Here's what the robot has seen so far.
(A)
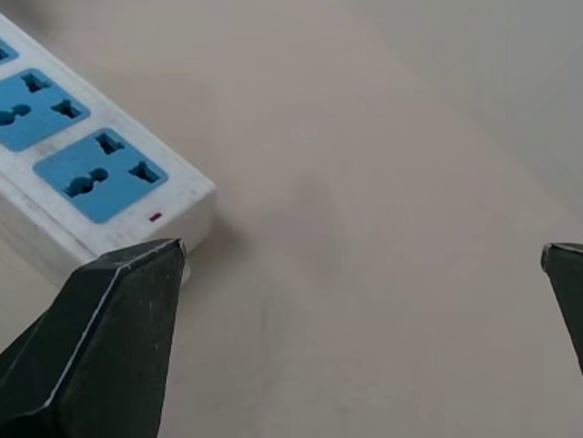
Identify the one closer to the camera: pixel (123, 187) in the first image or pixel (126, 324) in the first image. Pixel (126, 324) in the first image.
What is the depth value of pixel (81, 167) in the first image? 20.8cm.
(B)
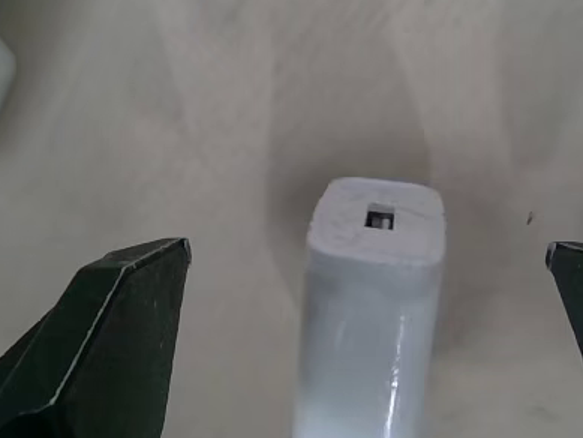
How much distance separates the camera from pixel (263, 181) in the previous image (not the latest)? 26.8cm.
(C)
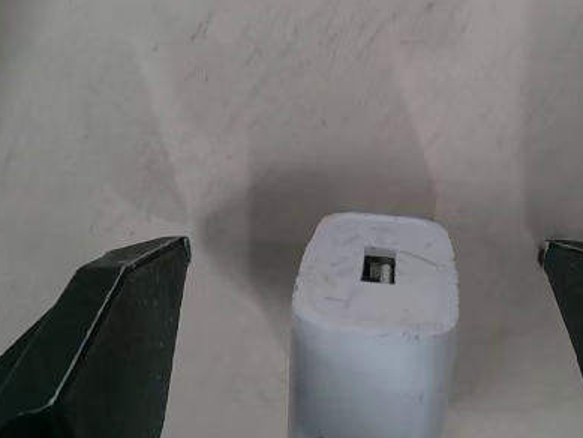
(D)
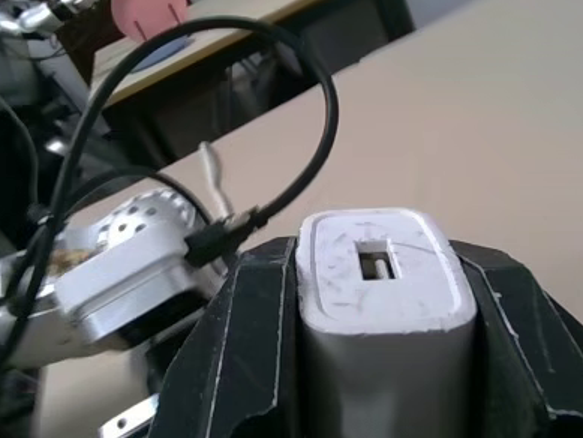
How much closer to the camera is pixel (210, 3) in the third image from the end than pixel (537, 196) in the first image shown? 19.2cm.
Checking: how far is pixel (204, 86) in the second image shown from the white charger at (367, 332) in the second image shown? 6.2cm.
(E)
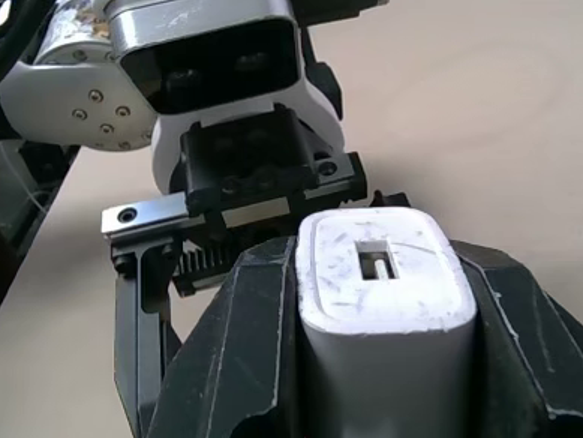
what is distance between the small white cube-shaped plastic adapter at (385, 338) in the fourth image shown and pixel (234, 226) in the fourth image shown 16.6cm.
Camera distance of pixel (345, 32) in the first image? 35.0cm.
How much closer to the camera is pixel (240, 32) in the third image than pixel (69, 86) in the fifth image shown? 13.9cm.
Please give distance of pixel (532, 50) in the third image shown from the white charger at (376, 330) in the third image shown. 5.0cm.
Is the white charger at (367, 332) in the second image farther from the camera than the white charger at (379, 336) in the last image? Yes.
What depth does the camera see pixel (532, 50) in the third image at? 8.9cm.
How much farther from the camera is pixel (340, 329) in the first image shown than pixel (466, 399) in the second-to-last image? 15.9cm.
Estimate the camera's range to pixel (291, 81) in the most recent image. 16.0cm.
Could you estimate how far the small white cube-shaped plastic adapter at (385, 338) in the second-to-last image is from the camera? 6.7cm.
